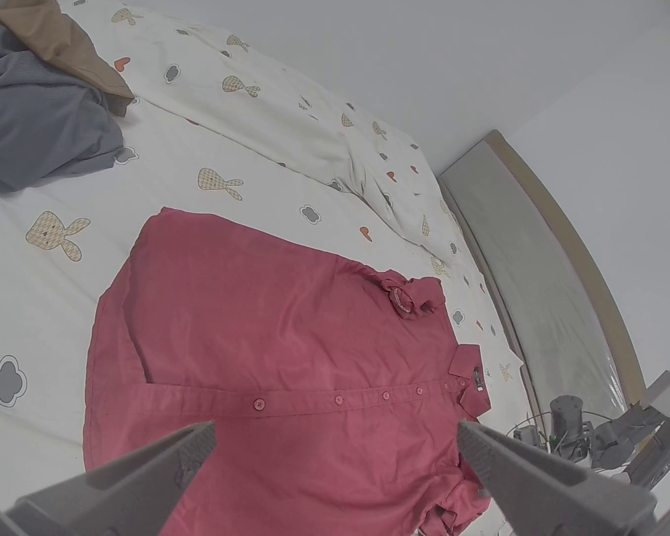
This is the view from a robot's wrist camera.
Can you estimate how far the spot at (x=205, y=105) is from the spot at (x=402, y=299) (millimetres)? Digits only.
559
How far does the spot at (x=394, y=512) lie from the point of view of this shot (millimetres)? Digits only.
231
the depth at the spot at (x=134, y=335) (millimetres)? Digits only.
204
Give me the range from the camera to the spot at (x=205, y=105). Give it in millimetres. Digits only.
457
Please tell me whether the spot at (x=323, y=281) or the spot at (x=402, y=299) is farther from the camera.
spot at (x=402, y=299)
